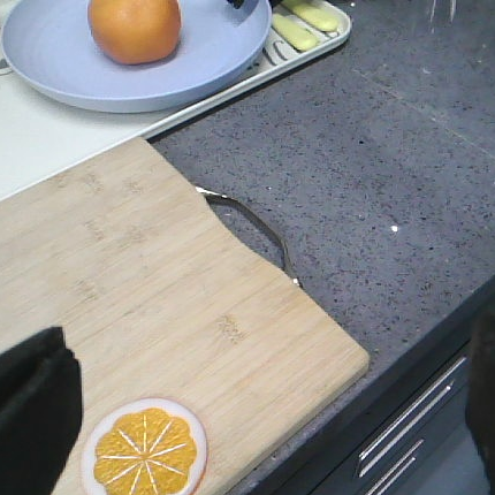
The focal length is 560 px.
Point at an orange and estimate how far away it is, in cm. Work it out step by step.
Pixel: (135, 31)
Endpoints: (91, 32), (179, 32)
Span in pixels = 179 - 91 = 88 px
Physical span ≈ 6.9 cm
Depth = focal length · physical span / span in pixels = 560 · 6.9 / 88 = 43.9 cm
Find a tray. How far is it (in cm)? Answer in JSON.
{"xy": [2, 137], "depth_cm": 43.3}
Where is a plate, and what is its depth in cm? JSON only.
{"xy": [48, 45], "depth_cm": 51.3}
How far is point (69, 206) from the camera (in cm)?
37.1
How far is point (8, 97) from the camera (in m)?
0.465
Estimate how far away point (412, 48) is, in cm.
50.8
